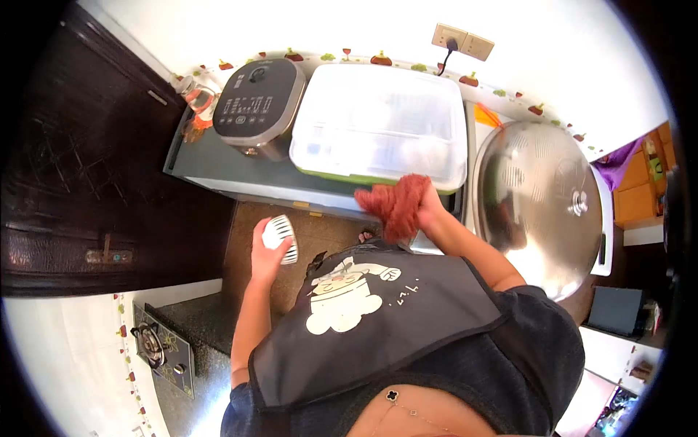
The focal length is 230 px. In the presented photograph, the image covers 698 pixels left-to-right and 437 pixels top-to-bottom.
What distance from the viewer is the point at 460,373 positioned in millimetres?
137

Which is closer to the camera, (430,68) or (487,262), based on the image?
(487,262)

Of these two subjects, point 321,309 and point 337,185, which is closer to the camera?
point 321,309

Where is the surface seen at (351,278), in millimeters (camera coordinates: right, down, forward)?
(14, 69, 281)

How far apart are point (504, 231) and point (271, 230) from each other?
1.989 feet

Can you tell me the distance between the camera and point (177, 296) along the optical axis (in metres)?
1.177

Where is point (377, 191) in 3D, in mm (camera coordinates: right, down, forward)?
(83, -72, 488)

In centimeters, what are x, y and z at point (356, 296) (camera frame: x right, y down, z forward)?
(1.8, 8.2, 24.8)

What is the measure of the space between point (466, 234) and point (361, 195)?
0.813 ft

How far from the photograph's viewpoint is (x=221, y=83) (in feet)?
2.411

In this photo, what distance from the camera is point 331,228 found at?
1573 mm

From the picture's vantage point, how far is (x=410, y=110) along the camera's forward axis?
0.662 metres

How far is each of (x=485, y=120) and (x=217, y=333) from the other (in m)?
1.516

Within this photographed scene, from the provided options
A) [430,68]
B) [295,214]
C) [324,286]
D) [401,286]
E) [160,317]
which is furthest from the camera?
[295,214]

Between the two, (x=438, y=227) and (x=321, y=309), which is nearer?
(x=321, y=309)

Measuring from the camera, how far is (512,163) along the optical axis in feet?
1.577

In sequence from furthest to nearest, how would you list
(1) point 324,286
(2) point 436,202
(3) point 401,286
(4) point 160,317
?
(4) point 160,317
(2) point 436,202
(1) point 324,286
(3) point 401,286

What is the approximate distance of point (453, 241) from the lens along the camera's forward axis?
15.30 inches

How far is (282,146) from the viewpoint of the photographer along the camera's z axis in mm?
693

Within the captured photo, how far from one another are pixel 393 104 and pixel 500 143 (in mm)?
385

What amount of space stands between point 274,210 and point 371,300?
1.480 meters

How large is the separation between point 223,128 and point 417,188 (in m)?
0.548

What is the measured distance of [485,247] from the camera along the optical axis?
370 mm
